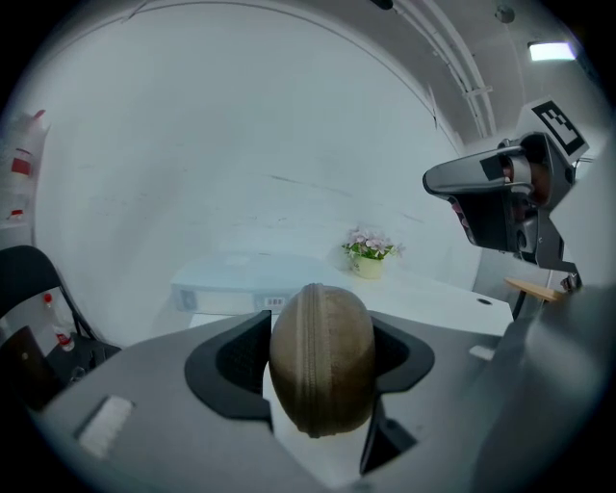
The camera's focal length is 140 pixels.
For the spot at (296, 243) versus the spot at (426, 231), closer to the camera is the spot at (296, 243).
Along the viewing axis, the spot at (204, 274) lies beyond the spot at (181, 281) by 42 millimeters.
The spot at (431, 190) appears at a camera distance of 113 millimeters.
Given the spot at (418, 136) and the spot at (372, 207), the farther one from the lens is the spot at (418, 136).
